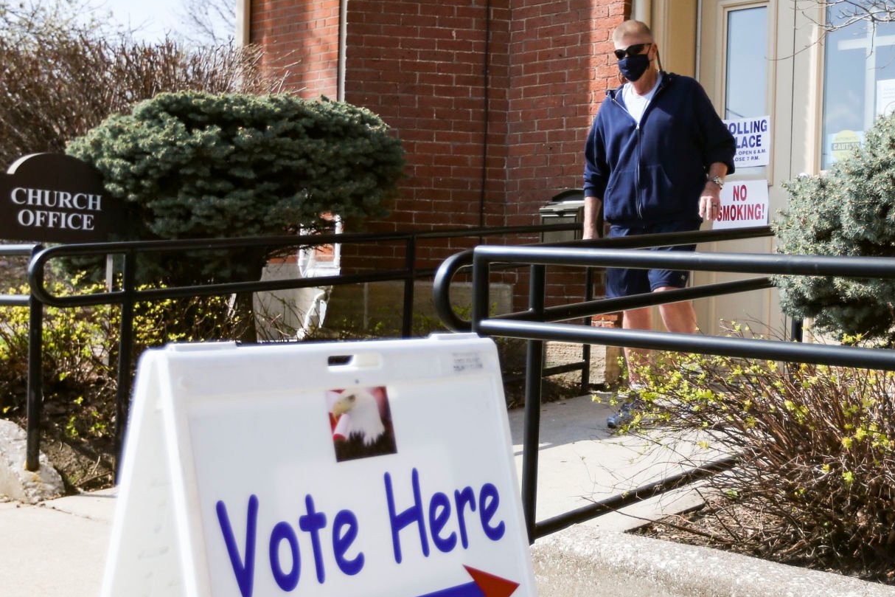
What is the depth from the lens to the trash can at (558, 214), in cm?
749.6
